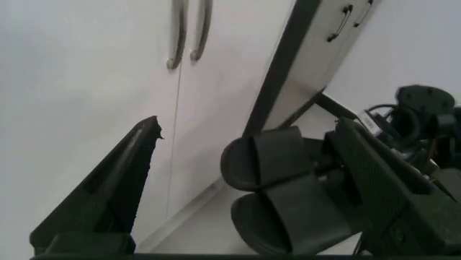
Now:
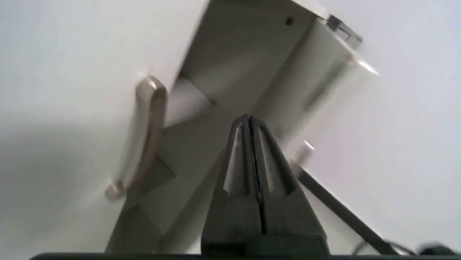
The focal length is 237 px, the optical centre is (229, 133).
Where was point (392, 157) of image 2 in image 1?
out of view
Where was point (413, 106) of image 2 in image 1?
out of view
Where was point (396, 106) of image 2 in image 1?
out of view
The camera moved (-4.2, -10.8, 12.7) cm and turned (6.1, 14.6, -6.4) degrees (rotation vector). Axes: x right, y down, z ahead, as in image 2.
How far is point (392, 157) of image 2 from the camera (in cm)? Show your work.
Same point in image 1: out of view, so can't triangulate
Depth ≈ 110.8 cm
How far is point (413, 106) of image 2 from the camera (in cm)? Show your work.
Same point in image 1: out of view, so can't triangulate
Depth ≈ 102.0 cm
